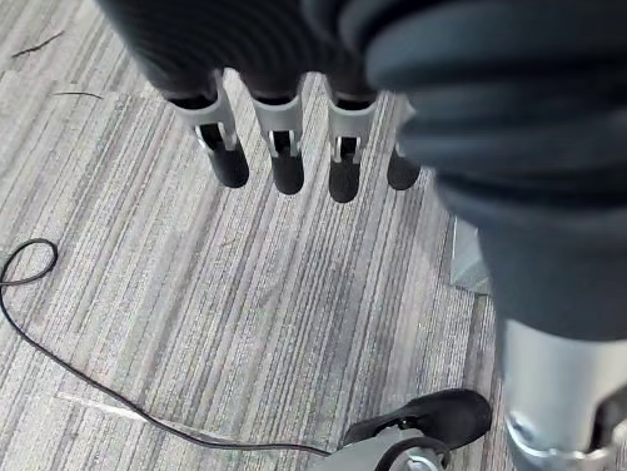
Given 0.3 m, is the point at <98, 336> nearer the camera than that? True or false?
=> false
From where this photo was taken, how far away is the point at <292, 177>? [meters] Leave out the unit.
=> 0.224
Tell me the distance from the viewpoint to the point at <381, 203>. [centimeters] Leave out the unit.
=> 57.5
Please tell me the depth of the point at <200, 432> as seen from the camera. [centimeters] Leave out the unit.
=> 49.0
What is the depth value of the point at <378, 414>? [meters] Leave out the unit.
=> 0.472
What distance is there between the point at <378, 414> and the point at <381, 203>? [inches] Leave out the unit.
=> 11.8
